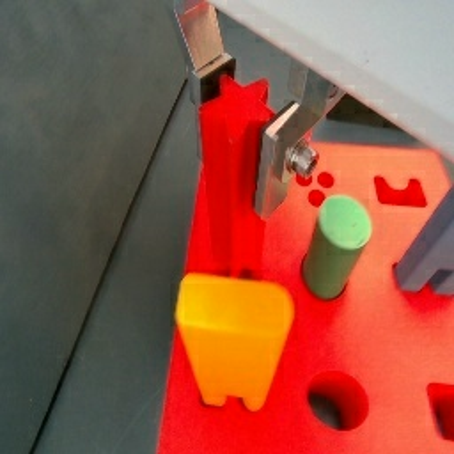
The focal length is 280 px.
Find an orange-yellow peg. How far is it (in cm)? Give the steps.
Pixel: (234, 332)
Opposite edges: (181, 335), (281, 349)
Size in pixels = sqrt((281 - 181)**2 + (349 - 335)**2) = 101 px
Actual size ~ 3.7 cm
Distance from the camera = focal length * actual size / size in pixels = 280 * 3.7 / 101 = 10.3 cm
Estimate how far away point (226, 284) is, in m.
0.10
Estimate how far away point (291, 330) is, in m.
0.20
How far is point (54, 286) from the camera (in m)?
0.24
